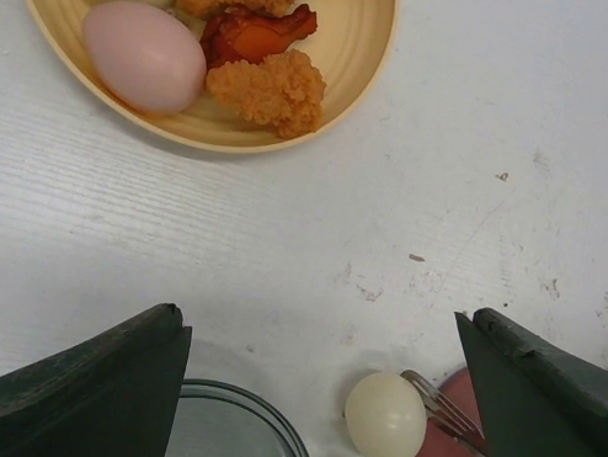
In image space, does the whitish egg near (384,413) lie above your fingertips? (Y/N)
N
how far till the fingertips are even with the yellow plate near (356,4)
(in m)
around 0.240 metres
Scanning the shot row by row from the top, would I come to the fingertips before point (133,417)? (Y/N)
Y
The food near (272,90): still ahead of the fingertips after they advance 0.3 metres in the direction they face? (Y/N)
N
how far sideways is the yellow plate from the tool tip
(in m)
right by 0.010 metres
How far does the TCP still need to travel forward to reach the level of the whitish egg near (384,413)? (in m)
around 0.047 metres
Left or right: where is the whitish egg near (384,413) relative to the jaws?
right
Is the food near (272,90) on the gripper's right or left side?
left
